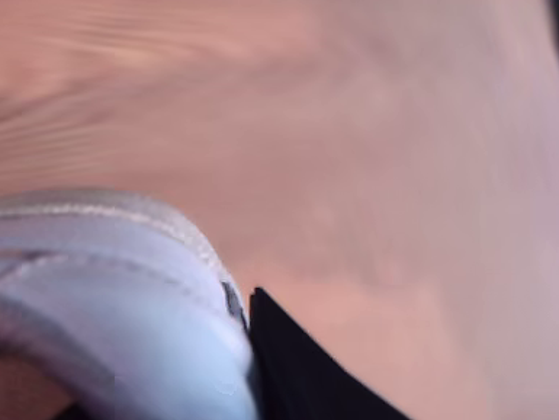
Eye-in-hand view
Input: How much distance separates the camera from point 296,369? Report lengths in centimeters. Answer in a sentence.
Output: The distance between the lens and point 296,369 is 10 cm.
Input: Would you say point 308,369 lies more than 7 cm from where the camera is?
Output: Yes.
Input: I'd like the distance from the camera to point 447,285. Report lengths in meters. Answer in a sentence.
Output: The distance between the lens and point 447,285 is 0.34 m.
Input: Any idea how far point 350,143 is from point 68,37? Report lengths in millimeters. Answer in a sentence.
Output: Between point 350,143 and point 68,37, the distance is 144 mm.
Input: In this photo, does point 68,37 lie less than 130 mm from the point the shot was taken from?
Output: No.
